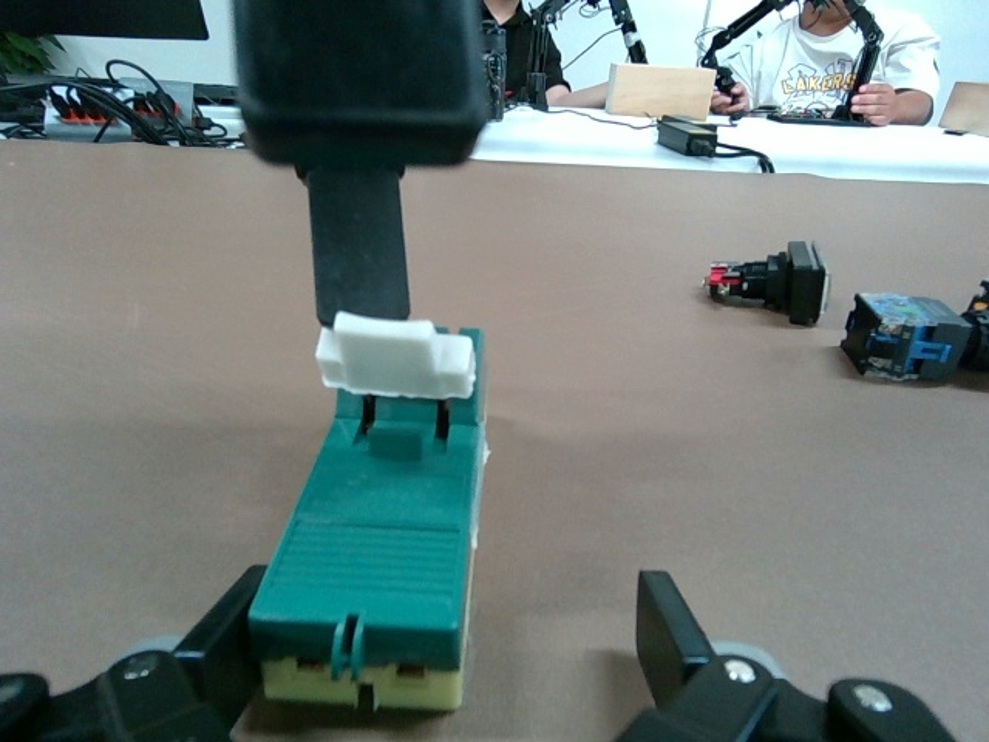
From the viewpoint of this photo, the load switch is 14.1 centimetres away.
The white toggle at (393, 354) and the load switch at (387, 524) sit about 4.0 centimetres from each other.
The estimate for the length of the white toggle is 3.9 centimetres.
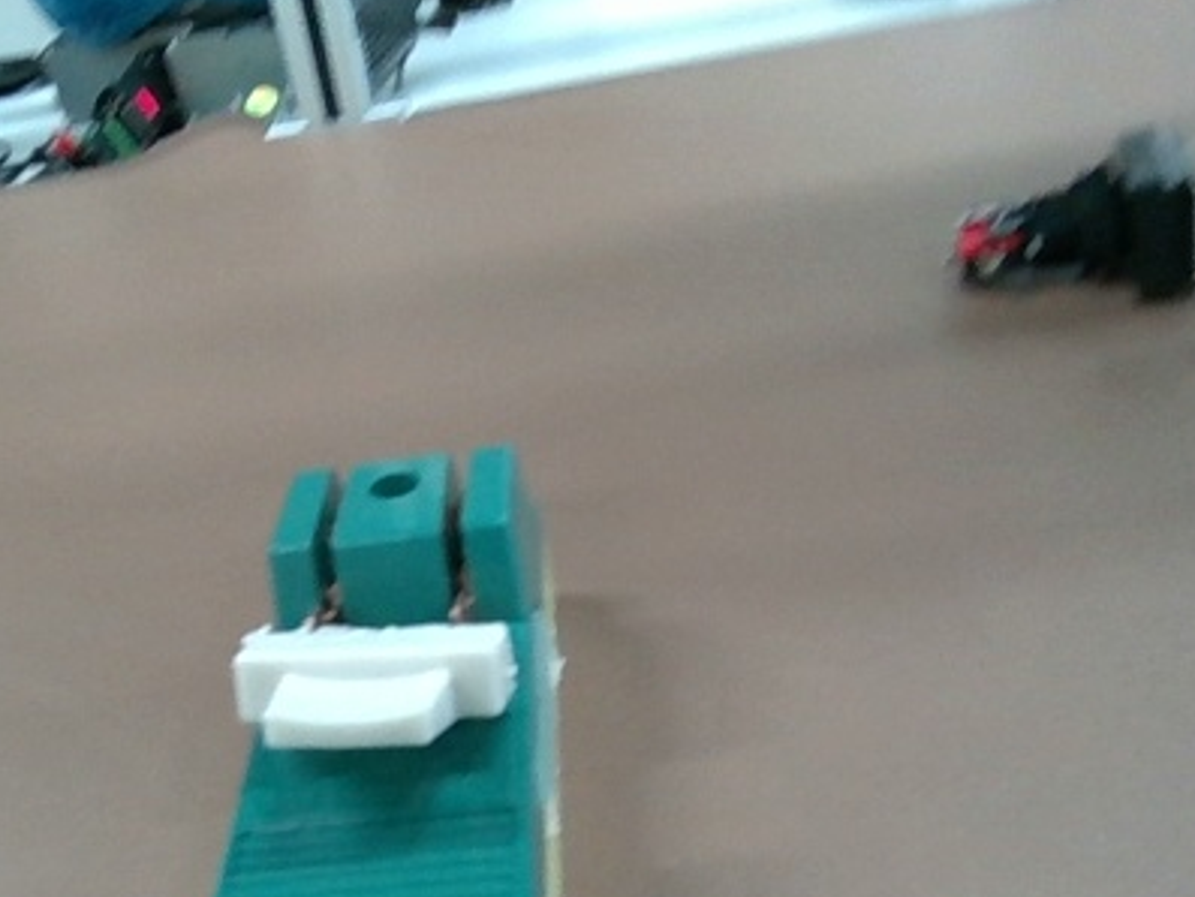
From the viewpoint of this photo, the white toggle is 16.6 centimetres away.
